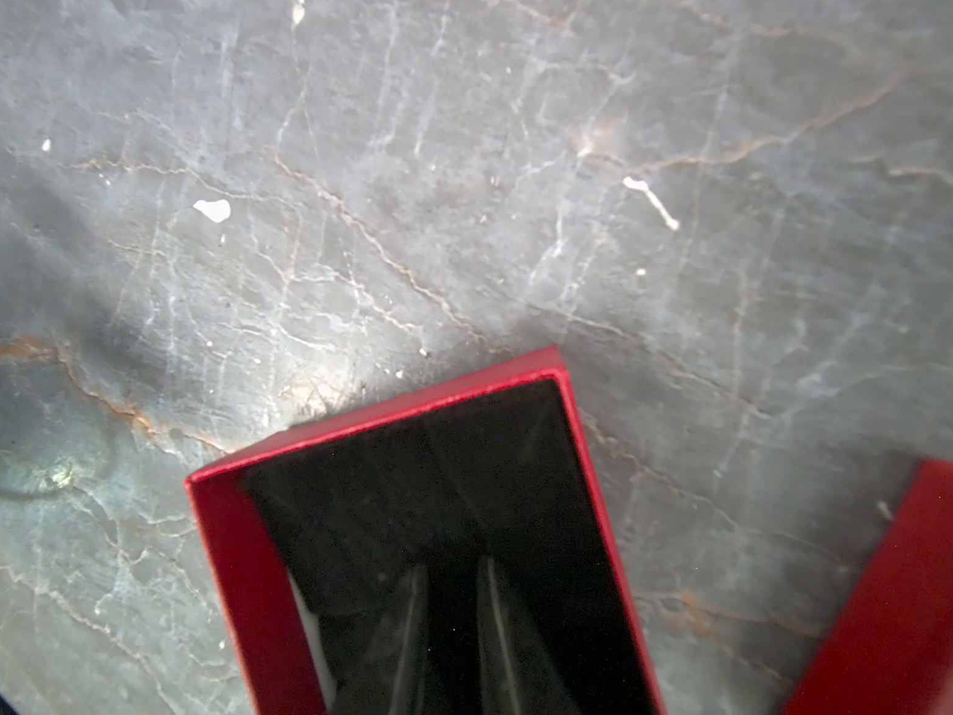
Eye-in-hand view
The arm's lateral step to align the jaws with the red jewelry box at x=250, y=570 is 5.3 cm to the left.
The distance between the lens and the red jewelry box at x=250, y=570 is 10.5 cm.
